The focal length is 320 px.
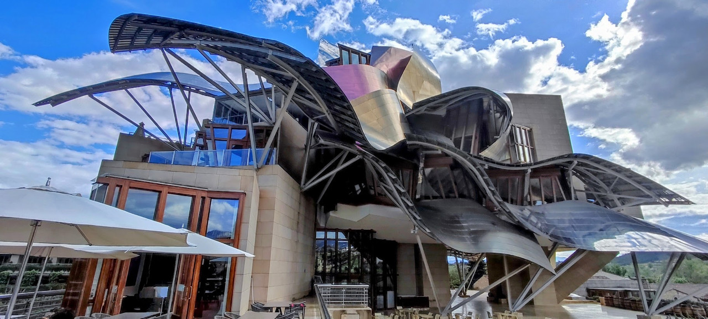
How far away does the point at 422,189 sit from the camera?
22.1m

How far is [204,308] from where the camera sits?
10.8 meters

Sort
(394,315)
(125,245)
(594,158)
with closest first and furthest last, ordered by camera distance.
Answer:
(125,245)
(394,315)
(594,158)

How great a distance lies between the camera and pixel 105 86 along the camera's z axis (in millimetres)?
22797

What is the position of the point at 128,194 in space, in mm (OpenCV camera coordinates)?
(-7300, 1120, 10422)

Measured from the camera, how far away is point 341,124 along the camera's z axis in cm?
1619

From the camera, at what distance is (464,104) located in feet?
77.2

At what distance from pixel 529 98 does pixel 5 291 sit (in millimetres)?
42981

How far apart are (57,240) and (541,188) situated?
77.7 feet

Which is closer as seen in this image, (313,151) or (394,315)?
(394,315)

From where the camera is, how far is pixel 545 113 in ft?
110

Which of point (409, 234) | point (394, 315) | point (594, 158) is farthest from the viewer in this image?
point (409, 234)

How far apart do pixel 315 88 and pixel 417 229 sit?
8987 millimetres

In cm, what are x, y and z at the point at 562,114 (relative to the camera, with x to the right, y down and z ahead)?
(2158, -461, 3334)

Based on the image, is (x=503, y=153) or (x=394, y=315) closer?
(x=394, y=315)

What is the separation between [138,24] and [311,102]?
290 inches

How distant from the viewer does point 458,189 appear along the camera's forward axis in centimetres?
2205

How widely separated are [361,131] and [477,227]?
8.15m

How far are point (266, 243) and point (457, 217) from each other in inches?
413

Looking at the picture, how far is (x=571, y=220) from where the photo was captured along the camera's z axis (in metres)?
18.1

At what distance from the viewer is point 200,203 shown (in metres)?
11.7

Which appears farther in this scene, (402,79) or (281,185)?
(402,79)

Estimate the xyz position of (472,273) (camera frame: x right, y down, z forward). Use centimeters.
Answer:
(706, 683, 1923)
